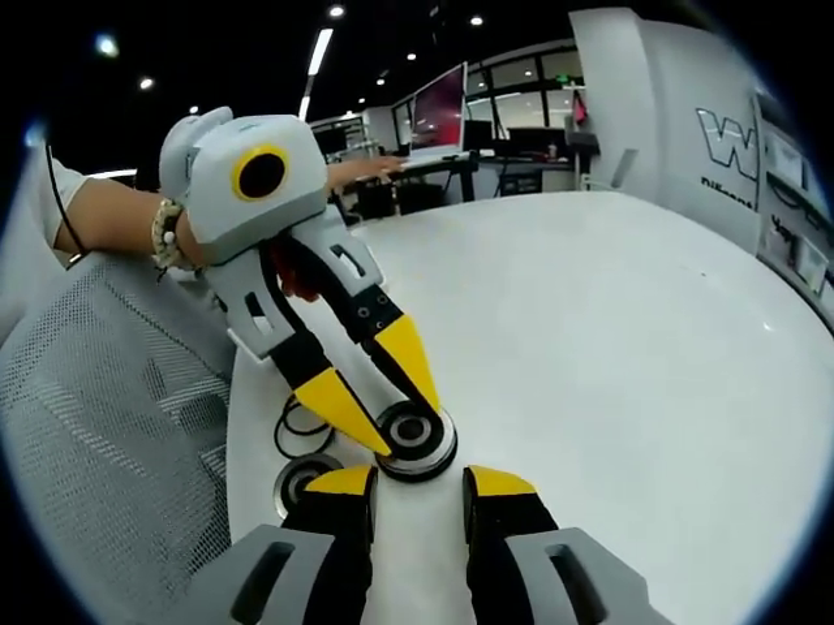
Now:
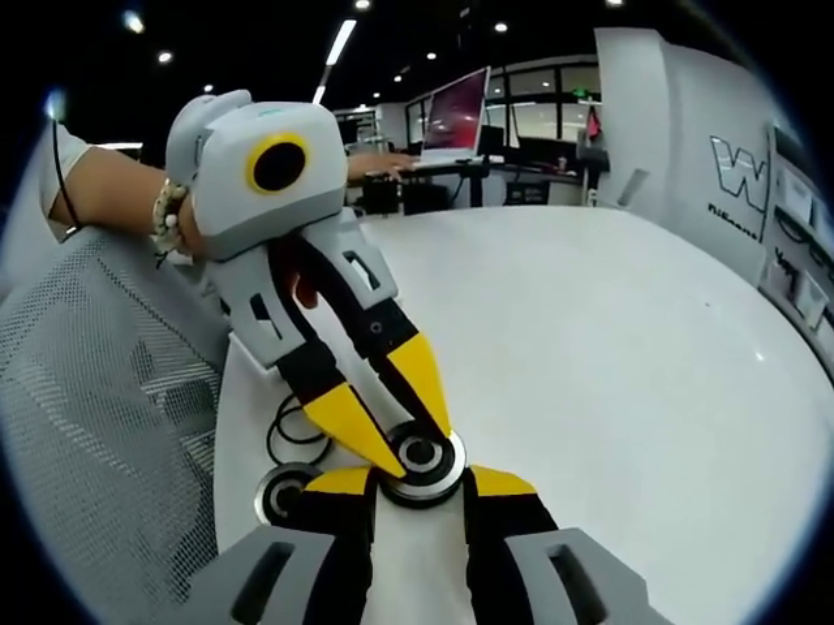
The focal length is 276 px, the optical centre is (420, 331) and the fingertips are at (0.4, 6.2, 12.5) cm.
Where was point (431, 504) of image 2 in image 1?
[422, 478]
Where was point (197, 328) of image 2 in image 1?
[205, 340]
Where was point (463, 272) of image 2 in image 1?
[456, 264]
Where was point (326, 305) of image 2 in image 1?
[322, 300]
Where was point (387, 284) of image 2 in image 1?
[372, 272]
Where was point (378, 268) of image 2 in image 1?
[363, 258]
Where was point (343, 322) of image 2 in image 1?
[336, 312]
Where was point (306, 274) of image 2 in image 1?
[299, 270]
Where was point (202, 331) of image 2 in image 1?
[210, 342]
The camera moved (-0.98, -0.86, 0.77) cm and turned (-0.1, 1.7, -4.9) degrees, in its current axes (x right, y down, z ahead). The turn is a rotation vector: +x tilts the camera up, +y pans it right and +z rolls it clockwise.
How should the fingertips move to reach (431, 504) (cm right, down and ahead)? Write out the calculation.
In image 1: (422, 478)
Lens distortion: too large to triangulate
Depth: about 11.2 cm
Right of the camera: about 0.5 cm
Down from the camera: about 8.2 cm
From the fingertips = (right, down, depth) - fingertips = (0.5, 8.2, 11.2) - (0.4, 6.2, 12.5) = (0.1, 2.0, -1.3) cm
Is that point where the fingertips would close? no
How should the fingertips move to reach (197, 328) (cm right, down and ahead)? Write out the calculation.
In image 1: (205, 340)
Lens distortion: too large to triangulate
Depth: about 20.5 cm
Right of the camera: about -21.8 cm
Down from the camera: about -0.3 cm
From the fingertips = (right, down, depth) - fingertips = (-21.8, -0.3, 20.5) - (0.4, 6.2, 12.5) = (-22.2, -6.5, 8.0) cm
Is that point where the fingertips would close? no
